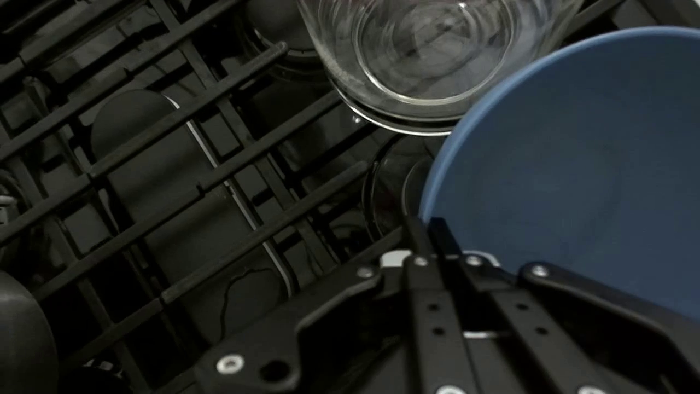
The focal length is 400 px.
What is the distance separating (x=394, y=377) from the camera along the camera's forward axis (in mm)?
84

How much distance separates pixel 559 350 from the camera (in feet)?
0.266

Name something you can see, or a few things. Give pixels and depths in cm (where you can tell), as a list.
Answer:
- shallow round blue-lavender plastic bowl (568, 158)
- black metal stove grates (267, 230): 26.3 cm

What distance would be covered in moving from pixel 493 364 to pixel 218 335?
0.848 feet

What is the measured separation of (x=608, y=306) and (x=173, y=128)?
26.9 centimetres

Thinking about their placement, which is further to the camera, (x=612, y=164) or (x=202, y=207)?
(x=202, y=207)

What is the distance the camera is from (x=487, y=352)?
91 millimetres

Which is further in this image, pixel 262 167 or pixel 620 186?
pixel 262 167

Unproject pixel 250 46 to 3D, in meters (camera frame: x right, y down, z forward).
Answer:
(-0.081, -0.122, 0.320)

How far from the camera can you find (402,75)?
0.247 metres

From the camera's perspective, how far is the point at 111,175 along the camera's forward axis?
0.311m

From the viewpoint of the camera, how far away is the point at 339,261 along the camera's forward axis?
0.298 meters

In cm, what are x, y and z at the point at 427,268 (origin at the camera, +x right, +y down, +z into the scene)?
(2.3, 2.2, 12.4)

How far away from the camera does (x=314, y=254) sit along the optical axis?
26.8cm

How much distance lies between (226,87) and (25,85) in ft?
0.613

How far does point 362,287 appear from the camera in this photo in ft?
0.373

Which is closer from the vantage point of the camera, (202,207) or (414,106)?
(414,106)

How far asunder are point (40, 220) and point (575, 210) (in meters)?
0.341
